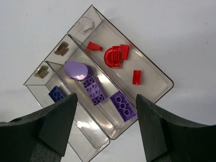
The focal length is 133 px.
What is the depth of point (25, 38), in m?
0.391
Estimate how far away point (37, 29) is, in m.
0.382
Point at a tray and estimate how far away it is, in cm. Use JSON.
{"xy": [151, 81], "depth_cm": 29.3}
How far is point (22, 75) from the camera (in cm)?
38.9
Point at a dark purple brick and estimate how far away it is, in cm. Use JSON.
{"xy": [123, 106], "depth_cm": 28.7}
